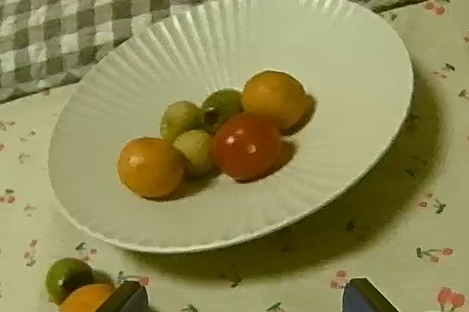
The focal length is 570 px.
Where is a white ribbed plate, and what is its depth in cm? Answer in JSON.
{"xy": [332, 43], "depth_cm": 33.8}
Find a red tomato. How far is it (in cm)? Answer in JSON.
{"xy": [247, 140], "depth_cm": 29.1}
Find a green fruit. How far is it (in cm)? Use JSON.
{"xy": [69, 274], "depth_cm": 26.7}
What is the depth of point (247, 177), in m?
0.30
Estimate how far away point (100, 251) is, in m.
0.31
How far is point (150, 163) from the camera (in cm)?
28.8
